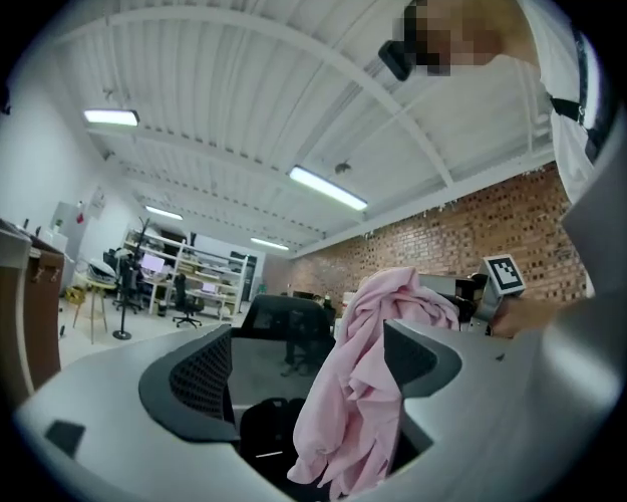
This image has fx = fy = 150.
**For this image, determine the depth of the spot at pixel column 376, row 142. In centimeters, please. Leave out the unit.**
146.2

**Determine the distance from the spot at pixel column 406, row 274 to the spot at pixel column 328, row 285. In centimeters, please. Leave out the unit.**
338.7

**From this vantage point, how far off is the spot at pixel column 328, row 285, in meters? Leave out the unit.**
3.459

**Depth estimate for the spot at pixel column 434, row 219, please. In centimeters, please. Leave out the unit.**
171.6

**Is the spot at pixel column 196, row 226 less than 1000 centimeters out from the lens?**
yes

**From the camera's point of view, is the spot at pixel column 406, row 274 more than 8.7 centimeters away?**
yes

